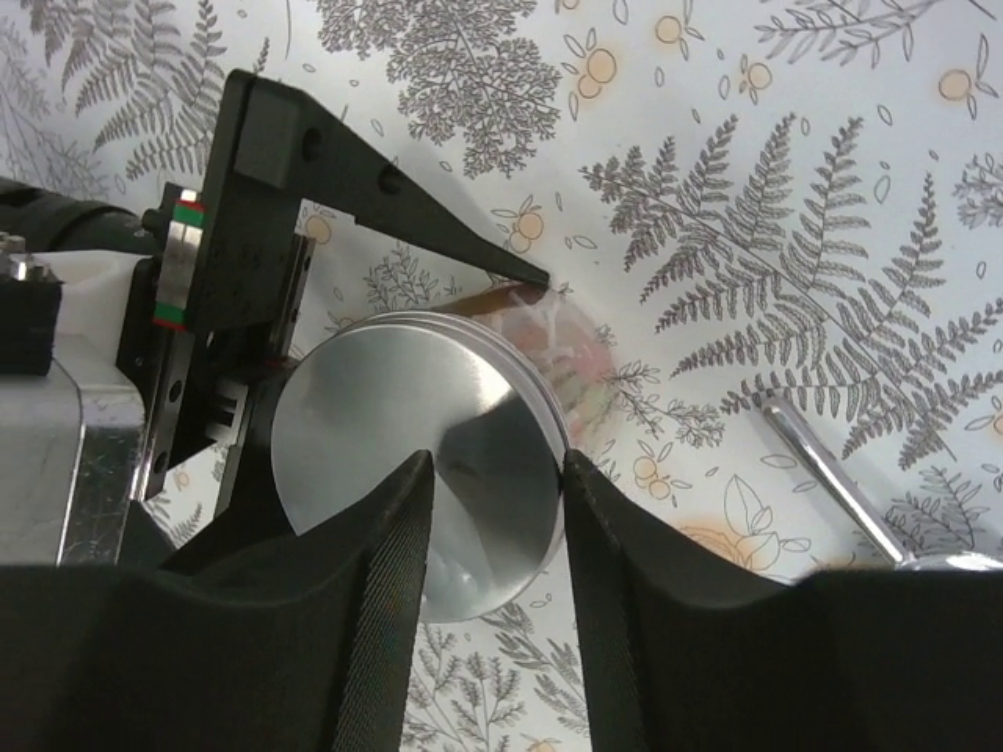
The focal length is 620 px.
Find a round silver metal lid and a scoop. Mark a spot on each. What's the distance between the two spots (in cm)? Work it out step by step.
Round silver metal lid: at (387, 390), depth ~ 15.4 cm
Scoop: at (781, 415), depth ~ 21.4 cm
Offset in the image plane ~ 12.6 cm
Depth offset = 21.4 - 15.4 = 6.0 cm
Total distance = sqrt(offset in the image plane**2 + depth offset**2) = sqrt(12.6**2 + 6.0**2) = 14.0 cm
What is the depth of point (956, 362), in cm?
20.2
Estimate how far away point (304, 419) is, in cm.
16.4
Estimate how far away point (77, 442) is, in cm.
9.5
